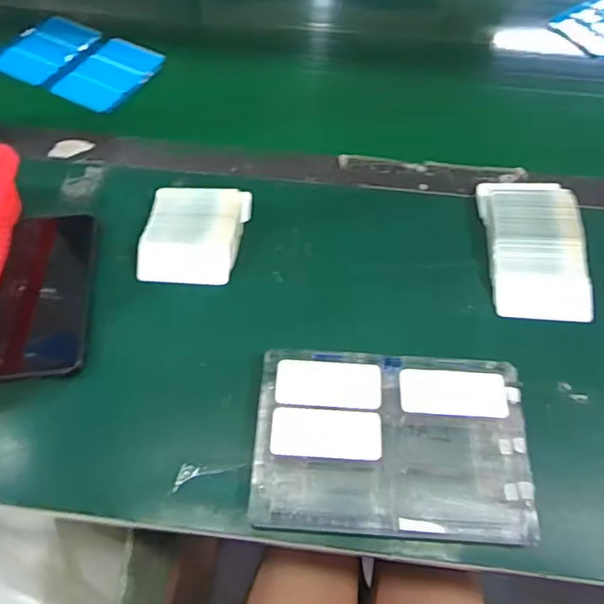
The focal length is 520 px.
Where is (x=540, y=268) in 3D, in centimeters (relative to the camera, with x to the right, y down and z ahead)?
(21.9, -3.1, 47.9)

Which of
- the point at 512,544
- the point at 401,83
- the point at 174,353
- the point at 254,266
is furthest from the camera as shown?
the point at 401,83

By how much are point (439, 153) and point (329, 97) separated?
0.835 ft

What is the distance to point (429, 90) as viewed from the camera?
3.341ft

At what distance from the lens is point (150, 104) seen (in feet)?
2.106

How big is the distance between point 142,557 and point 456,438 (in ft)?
1.140

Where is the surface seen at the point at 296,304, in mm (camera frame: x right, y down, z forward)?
(-5, 3, 487)

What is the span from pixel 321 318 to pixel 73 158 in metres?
0.328

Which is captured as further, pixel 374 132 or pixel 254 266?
pixel 374 132

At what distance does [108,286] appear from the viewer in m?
0.483

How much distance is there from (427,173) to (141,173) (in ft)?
1.005

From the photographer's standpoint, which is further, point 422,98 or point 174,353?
point 422,98

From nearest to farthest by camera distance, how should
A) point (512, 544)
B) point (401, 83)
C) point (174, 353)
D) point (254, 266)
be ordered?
1. point (512, 544)
2. point (174, 353)
3. point (254, 266)
4. point (401, 83)

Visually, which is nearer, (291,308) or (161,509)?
(161,509)

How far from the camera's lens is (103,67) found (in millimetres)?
653

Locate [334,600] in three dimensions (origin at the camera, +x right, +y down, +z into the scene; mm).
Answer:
(36, 328, 573)

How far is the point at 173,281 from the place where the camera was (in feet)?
1.581

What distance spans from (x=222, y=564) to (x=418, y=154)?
911 mm

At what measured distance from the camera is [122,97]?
2.031 ft

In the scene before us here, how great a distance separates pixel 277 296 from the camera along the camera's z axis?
0.487 meters

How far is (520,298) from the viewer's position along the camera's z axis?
473 millimetres

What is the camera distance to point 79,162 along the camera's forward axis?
56.8 centimetres

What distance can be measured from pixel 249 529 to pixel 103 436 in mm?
138
